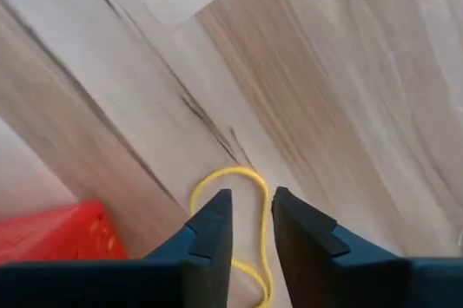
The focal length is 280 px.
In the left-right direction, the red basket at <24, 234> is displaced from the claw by 93 millimetres left.
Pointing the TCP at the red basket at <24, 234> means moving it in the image down.
